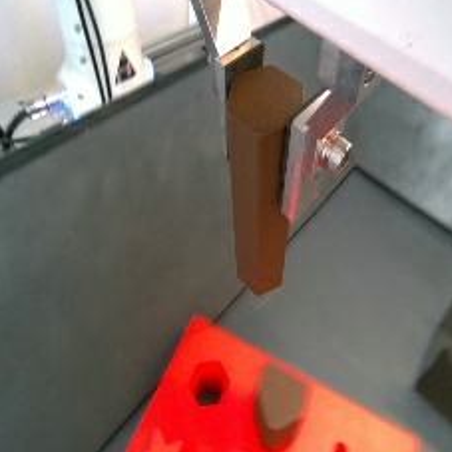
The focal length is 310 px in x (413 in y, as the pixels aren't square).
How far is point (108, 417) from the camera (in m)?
0.307
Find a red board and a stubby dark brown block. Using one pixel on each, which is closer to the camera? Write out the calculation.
Red board: pixel (198, 427), depth ~ 27.5 cm
Stubby dark brown block: pixel (279, 397), depth ~ 24.3 cm
Compare the depths: 24.3 < 27.5
Closer: stubby dark brown block
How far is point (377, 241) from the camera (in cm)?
47.3
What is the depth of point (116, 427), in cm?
31.1
